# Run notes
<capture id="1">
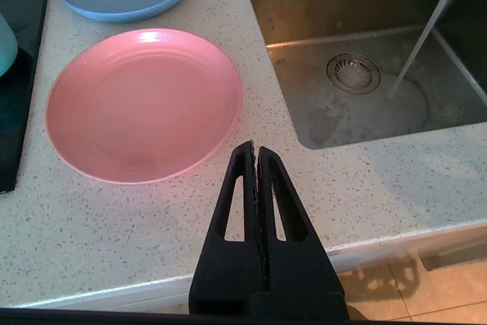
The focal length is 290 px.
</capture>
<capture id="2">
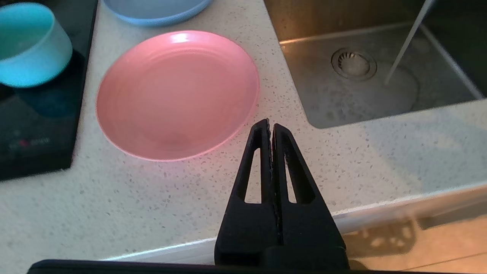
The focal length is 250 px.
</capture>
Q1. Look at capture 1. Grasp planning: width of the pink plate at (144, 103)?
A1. Around 204 millimetres, I'd say.

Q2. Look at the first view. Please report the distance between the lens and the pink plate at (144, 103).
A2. About 344 millimetres from the camera.

